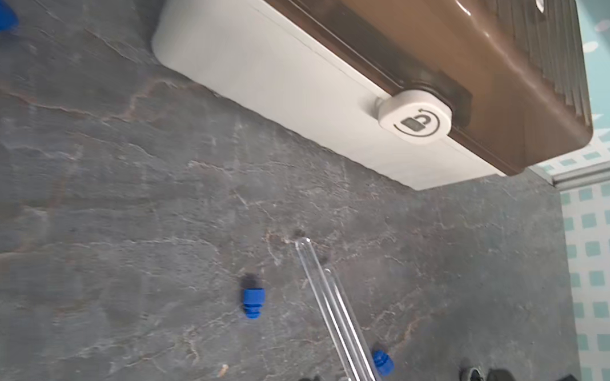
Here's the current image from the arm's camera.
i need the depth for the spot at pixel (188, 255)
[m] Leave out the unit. 0.306
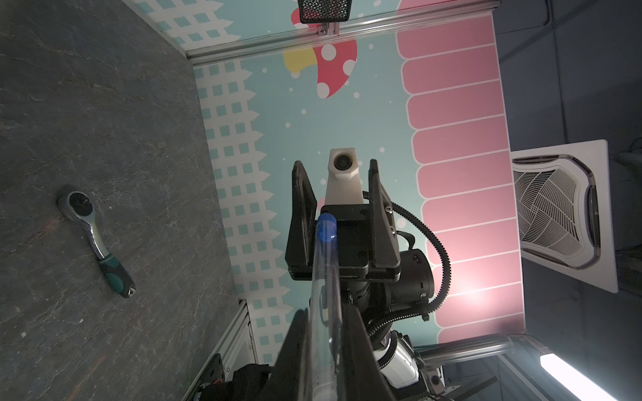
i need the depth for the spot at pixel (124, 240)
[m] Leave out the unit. 0.354
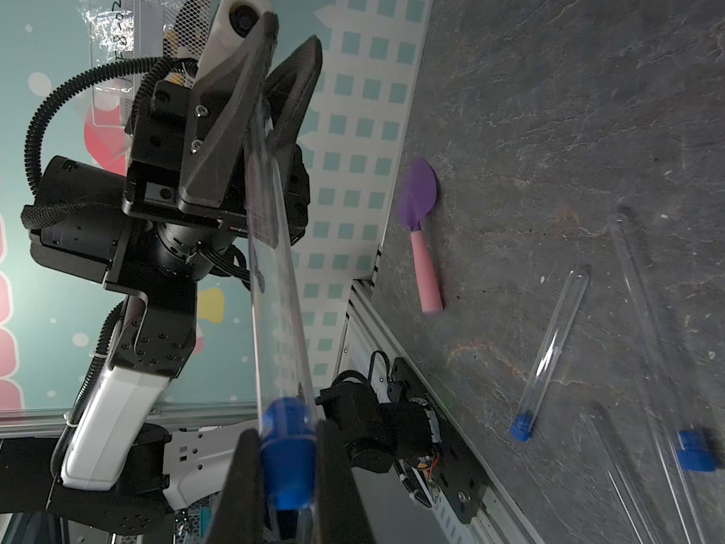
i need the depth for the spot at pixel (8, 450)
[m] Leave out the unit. 0.698
